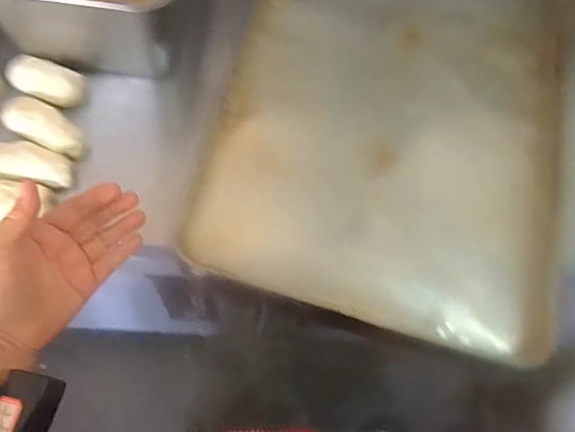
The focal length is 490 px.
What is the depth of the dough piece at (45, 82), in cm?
65.5
